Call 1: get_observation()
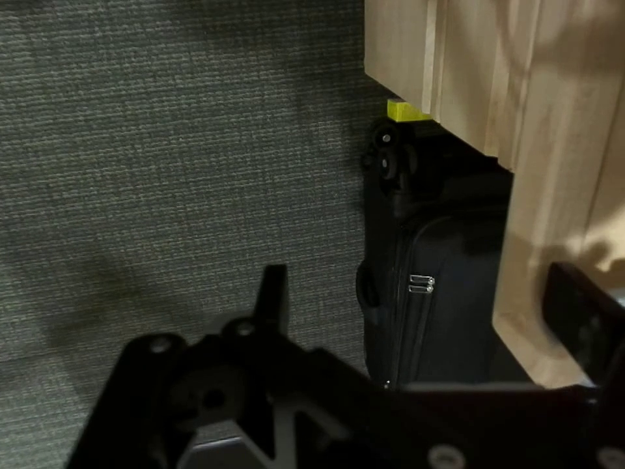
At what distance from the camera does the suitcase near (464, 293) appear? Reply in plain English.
Relative to the camera, the suitcase near (464, 293) sits at a depth of 76.6 cm.
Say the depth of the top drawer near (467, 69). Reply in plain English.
The distance from the camera to the top drawer near (467, 69) is 40.0 cm.
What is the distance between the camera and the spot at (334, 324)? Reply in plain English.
The spot at (334, 324) sits 105.4 cm from the camera.
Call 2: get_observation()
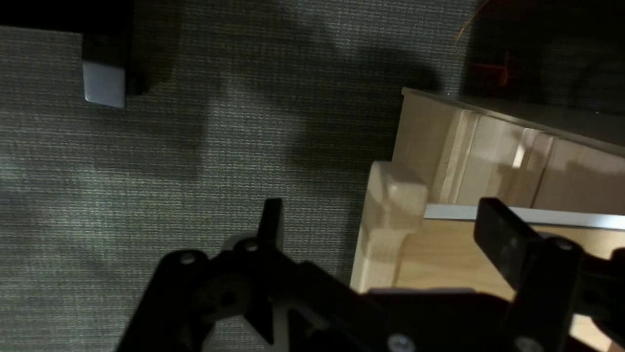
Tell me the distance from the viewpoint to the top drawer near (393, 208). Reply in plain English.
The range from the camera to the top drawer near (393, 208) is 16.5 cm.
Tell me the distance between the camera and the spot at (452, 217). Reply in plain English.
In this image, the depth of the spot at (452, 217) is roughly 19.5 cm.
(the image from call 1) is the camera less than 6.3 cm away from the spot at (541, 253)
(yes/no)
no
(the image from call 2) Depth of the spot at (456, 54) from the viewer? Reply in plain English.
The distance from the camera to the spot at (456, 54) comes out to 86.1 cm.
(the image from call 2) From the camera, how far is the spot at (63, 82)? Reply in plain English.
The estimated depth of the spot at (63, 82) from the camera is 78.0 cm.
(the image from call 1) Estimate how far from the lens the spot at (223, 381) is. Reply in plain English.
The distance from the camera to the spot at (223, 381) comes out to 11.4 cm.
